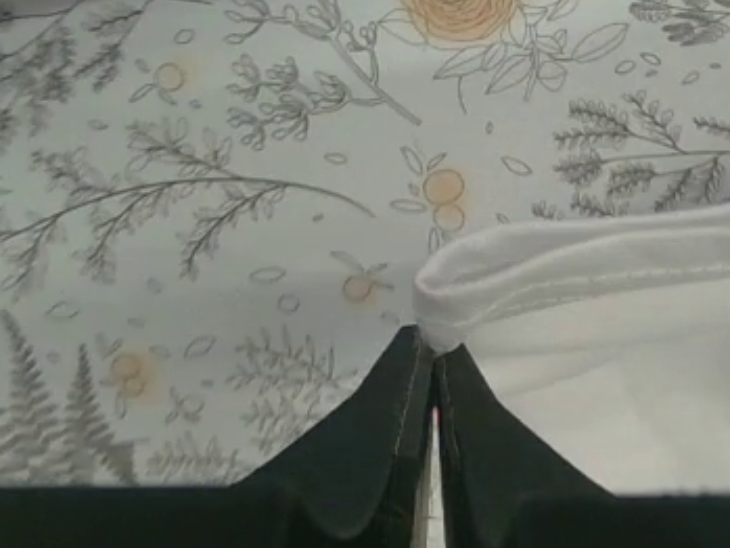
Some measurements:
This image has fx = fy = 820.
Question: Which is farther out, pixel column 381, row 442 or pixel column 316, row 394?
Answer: pixel column 316, row 394

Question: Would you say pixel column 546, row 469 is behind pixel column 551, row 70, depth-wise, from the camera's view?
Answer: no

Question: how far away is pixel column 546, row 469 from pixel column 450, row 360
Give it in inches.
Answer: 1.7

